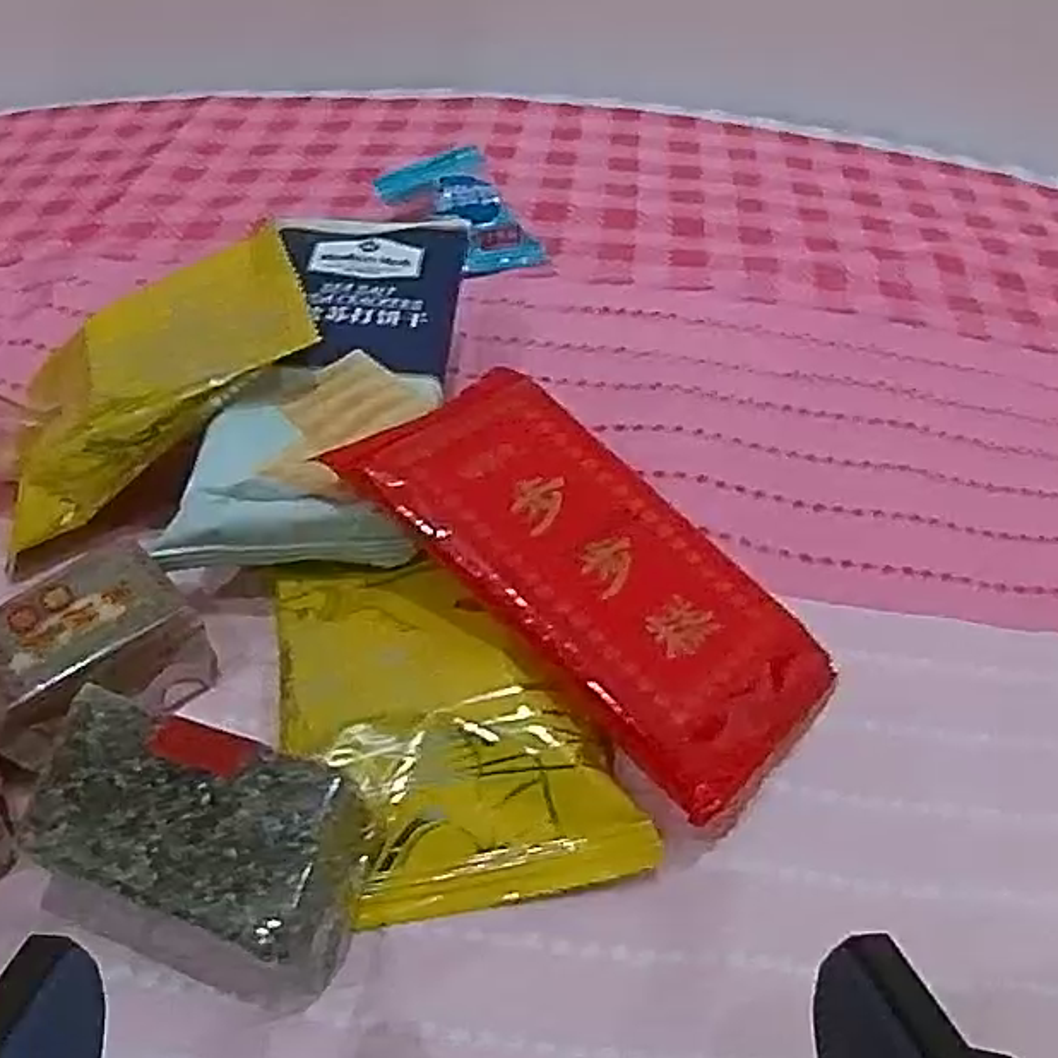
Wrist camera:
Query: To avoid crossing, the arm entering from the image's right edge should take which object, the speckled grey packet located at x=211, y=832 or the blue packet located at x=374, y=285?
(A) the speckled grey packet (B) the blue packet
Result: B
Query: Of the speckled grey packet located at x=211, y=832 or the blue packet located at x=374, y=285, which would a left-moving sweep hit last?
(A) the speckled grey packet (B) the blue packet
Result: A
Query: If y grows downward from the top of the photo, does the blue packet located at x=374, y=285 have a bigger y than the speckled grey packet located at x=211, y=832?
(A) no (B) yes
Result: A
